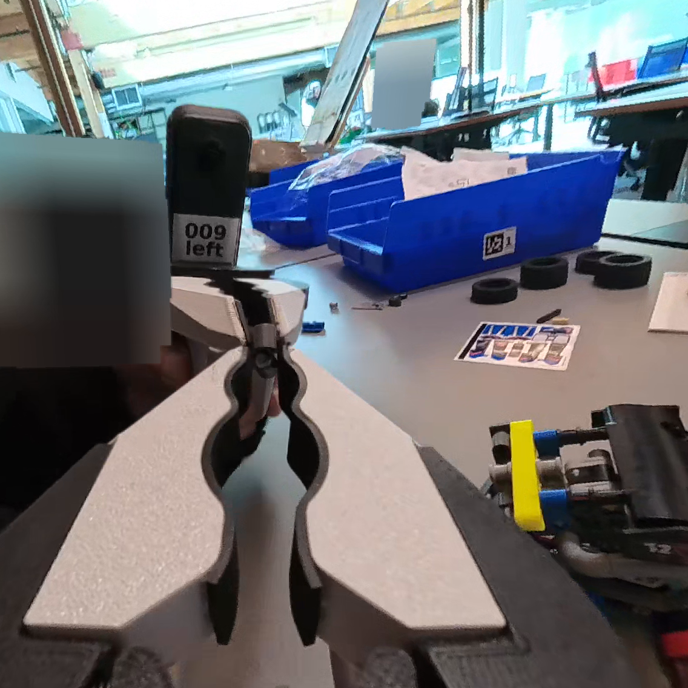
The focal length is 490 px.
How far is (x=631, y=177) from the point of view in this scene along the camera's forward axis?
4.727m

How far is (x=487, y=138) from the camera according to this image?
12.152 feet

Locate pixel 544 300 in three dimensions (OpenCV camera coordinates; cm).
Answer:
(18.7, -3.7, 52.0)

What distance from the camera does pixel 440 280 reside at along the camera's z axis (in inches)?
24.21

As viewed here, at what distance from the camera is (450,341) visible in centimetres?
45.6

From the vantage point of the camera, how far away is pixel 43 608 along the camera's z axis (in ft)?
0.183

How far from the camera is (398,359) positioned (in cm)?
43.7

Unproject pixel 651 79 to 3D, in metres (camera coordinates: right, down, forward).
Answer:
(2.532, -2.201, 4.960)

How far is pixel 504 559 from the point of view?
0.244 ft

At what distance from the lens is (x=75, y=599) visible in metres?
0.058

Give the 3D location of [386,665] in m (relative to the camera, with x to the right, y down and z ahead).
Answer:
(0.005, 0.039, 0.056)

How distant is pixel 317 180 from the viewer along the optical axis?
0.959 m
